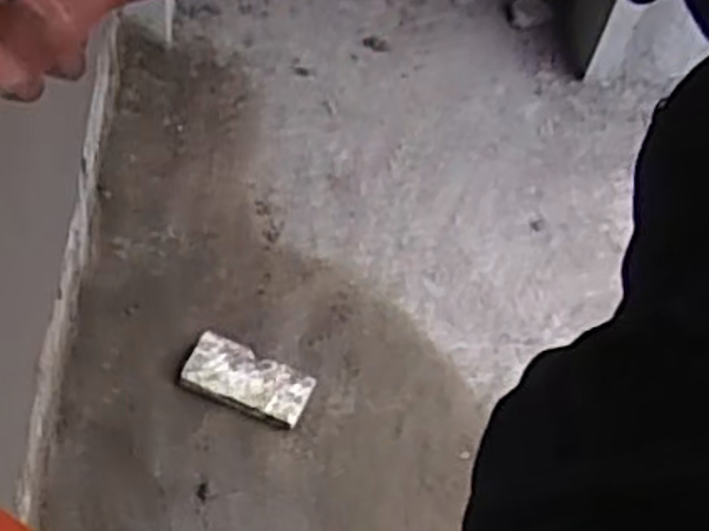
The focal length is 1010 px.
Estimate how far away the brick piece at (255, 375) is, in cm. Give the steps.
Opposite edges: (187, 354), (307, 406)
True span ≈ 20.9 cm
Span in pixels = sqrt((307 - 187)^2 + (406 - 354)^2) = 131 px
Depth = focal length * true span / span in pixels = 1010 * 20.9 / 131 = 161.1 cm
